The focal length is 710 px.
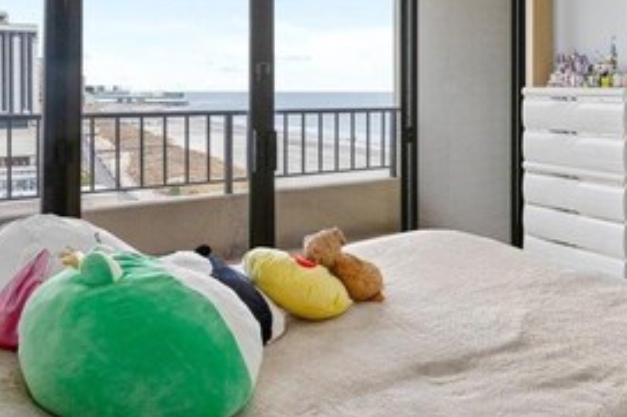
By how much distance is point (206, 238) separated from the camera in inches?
152

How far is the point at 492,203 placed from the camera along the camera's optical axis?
4.67m

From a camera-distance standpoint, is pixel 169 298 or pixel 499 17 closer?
pixel 169 298

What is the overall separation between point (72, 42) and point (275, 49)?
0.99m

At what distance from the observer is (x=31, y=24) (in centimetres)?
326

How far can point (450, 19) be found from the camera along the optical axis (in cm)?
437

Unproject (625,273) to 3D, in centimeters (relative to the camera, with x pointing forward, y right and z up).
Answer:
(366, 167, -35)

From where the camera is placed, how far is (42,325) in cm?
138

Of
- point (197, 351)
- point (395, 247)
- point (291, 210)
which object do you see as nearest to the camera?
point (197, 351)

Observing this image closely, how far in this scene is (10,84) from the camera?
10.7ft

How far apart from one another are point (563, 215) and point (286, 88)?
1741 millimetres

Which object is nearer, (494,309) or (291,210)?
(494,309)

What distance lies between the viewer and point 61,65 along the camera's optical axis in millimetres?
3320

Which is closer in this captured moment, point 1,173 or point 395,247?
point 395,247

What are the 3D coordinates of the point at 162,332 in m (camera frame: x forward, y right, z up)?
(1.30, -0.24, -0.20)

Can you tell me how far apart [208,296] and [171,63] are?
2408 mm

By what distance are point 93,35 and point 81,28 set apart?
7 cm

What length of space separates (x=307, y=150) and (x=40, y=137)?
1474 mm

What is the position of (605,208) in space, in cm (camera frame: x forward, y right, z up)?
(374, 160, 0)

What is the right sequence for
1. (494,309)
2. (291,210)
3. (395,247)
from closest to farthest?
(494,309), (395,247), (291,210)

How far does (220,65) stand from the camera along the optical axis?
3715 mm

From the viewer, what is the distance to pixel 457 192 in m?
4.55

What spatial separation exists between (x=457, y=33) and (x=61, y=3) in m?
2.33
